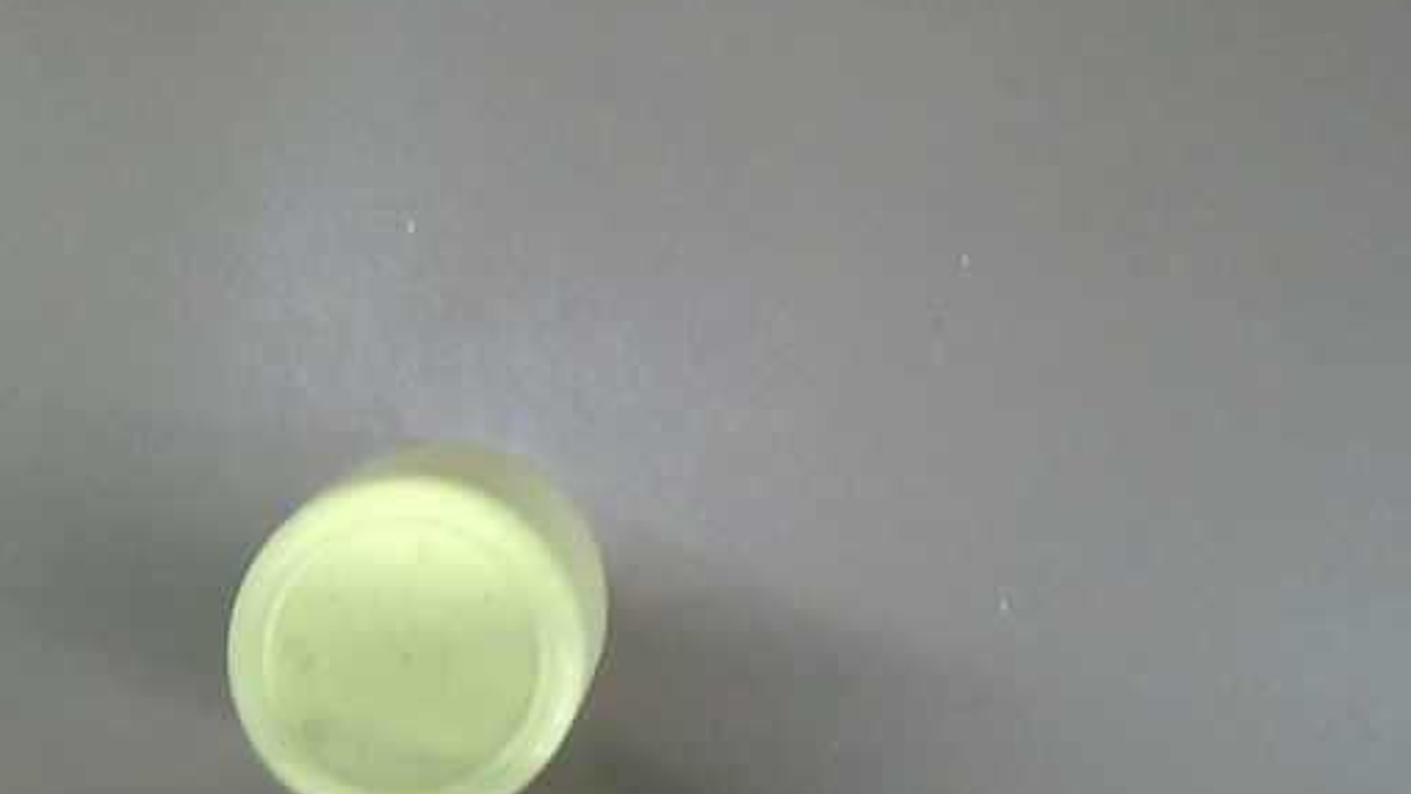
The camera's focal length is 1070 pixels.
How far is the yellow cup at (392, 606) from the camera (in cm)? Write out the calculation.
Real size ~ 5.4 cm
Opposite edges: (298, 512), (546, 760)
Size in the image = sqrt((546 - 298)**2 + (760 - 512)**2) = 351 px
Distance = focal length * real size / size in the image = 1070 * 5.4 / 351 = 16.5 cm
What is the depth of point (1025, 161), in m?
0.256
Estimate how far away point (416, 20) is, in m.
0.248
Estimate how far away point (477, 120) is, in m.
0.249
